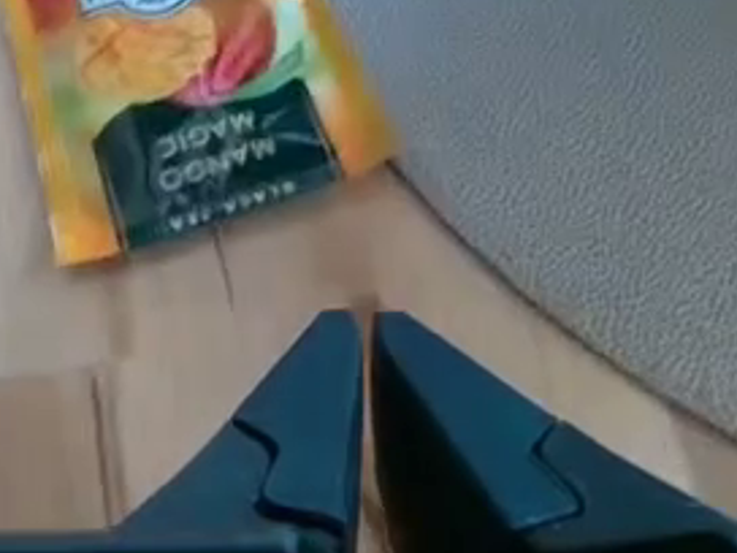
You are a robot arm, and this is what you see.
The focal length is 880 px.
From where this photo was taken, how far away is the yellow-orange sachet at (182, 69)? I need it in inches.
Estimated at 6.7in.
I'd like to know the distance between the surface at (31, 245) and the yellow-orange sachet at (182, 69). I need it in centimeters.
roughly 4.6cm
